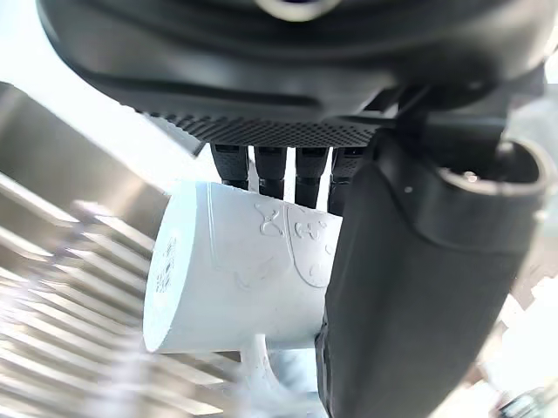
- distance the point at (323,165) and the point at (490,276)
Answer in inches. Number only.
= 3.4
- Could you estimate how far the point at (220,218) is from the camera, in inches? Number only.
= 3.4
- Could you estimate how far the point at (257,281) is from the camera, in inches? Number only.
= 3.4
- Do you think the point at (508,215) or the point at (335,242) is closer to the camera?
= point at (508,215)
- In terms of distance from the camera, does the point at (490,276) exceed the point at (323,165)? Reply YES or NO.
= NO
